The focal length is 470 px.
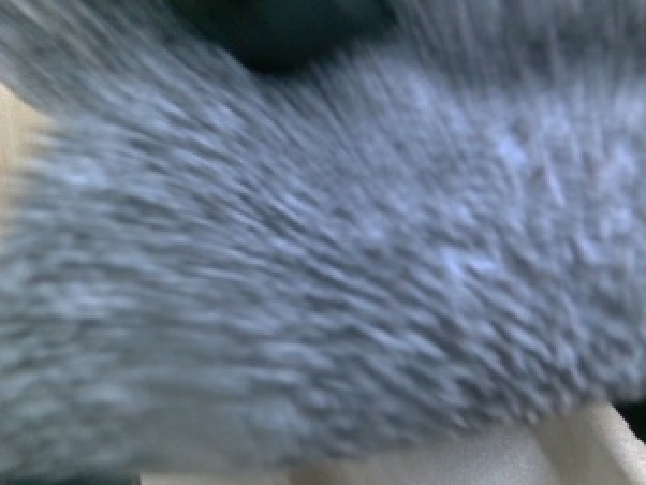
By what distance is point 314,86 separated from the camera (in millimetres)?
61

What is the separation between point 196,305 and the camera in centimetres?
6.0

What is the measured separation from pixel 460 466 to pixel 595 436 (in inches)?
1.12

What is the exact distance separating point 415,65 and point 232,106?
0.02 meters

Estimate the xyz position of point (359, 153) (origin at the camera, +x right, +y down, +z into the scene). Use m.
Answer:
(0.005, -0.012, 0.061)

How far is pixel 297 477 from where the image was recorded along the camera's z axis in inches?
3.34

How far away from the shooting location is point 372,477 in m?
0.09

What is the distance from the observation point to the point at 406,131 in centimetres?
6.0

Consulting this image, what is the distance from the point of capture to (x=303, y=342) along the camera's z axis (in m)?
0.06

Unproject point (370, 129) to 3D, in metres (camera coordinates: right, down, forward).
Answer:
(0.006, -0.015, 0.061)

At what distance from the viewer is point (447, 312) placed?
5.8 cm

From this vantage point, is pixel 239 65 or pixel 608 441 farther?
pixel 608 441

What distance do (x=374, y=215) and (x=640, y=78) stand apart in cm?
3.8

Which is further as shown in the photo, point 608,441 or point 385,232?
point 608,441

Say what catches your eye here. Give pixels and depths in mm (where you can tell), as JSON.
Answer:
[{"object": "pale wooden table", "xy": [428, 473], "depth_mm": 88}, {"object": "blurred grey cloth", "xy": [398, 247]}]

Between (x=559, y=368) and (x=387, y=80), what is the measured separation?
44mm

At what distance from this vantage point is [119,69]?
0.06 metres
